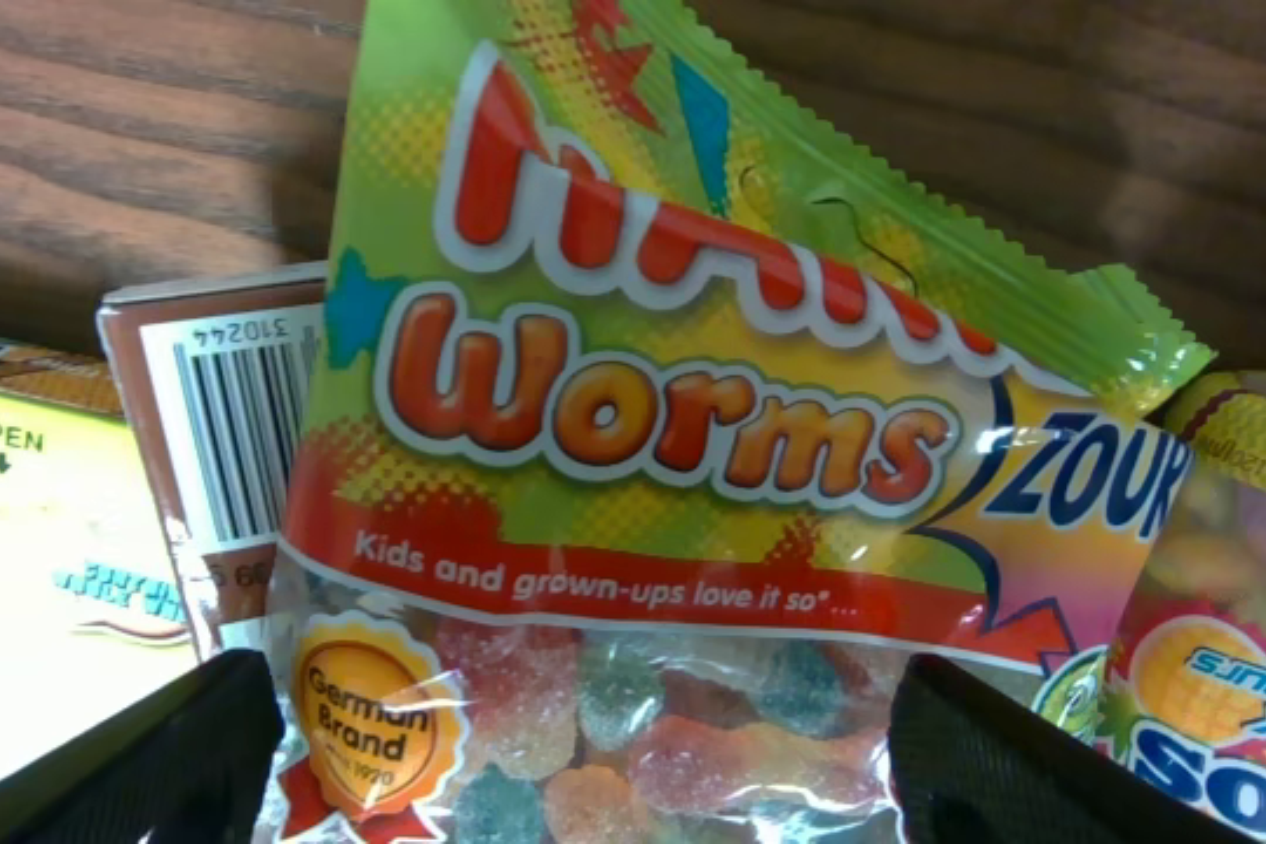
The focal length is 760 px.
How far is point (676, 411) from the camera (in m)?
0.086
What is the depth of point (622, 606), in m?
0.091
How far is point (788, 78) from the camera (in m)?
0.118
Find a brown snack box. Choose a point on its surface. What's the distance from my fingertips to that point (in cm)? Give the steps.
Where the fingertips would meet: pixel (571, 692), depth ≈ 9.5 cm
Brown snack box: pixel (209, 338), depth ≈ 9.2 cm
Ahead = object depth − fingertip depth = 9.2 − 9.5 = -0.3 cm
Right of the fingertips ≈ -4.4 cm
Down from the fingertips ≈ -4.4 cm
Straight-line distance = √(ahead² + right² + down²) = √((-0.3)² + (-4.4)² + (-4.4)²) = 6.2 cm
